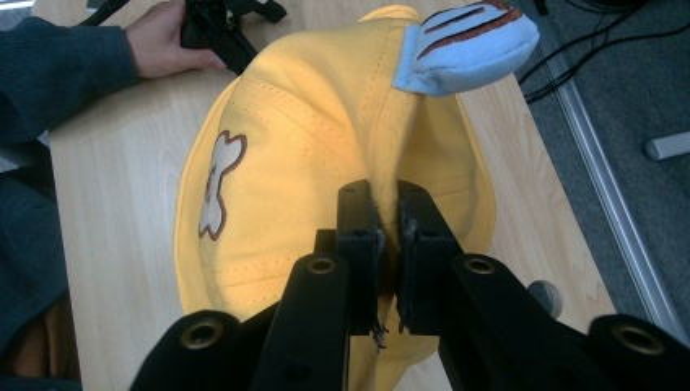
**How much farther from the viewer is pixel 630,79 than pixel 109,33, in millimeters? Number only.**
885

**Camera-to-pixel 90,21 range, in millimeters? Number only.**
404

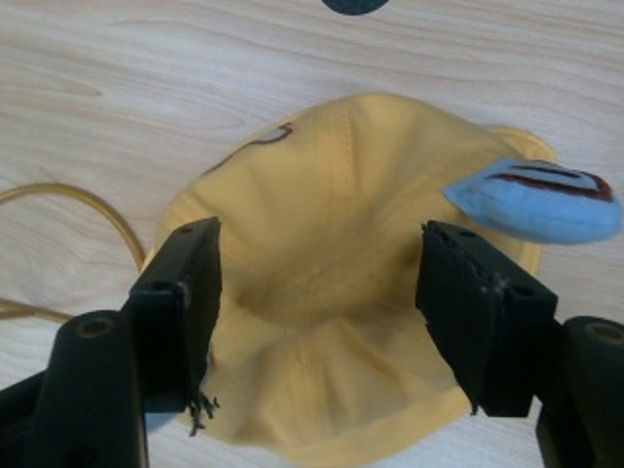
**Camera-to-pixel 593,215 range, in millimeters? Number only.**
118

